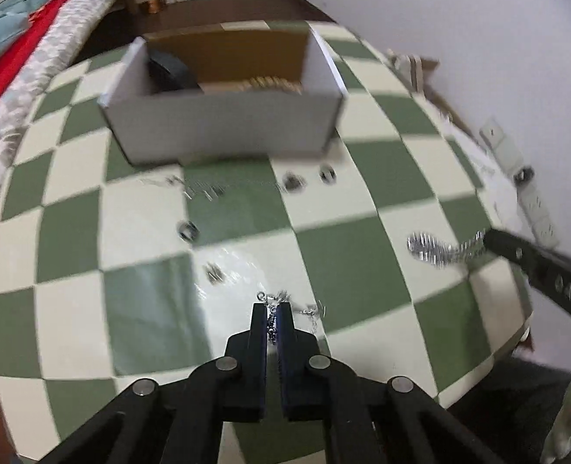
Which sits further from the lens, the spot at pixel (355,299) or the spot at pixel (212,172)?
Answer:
the spot at pixel (212,172)
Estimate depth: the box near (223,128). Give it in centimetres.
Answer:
roughly 18.3 centimetres
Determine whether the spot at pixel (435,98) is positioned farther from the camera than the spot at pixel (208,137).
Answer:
yes
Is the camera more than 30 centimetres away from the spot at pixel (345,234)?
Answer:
no
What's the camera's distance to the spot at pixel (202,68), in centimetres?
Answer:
roughly 23.3 centimetres
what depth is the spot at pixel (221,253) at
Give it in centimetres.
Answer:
roughly 17.9 centimetres
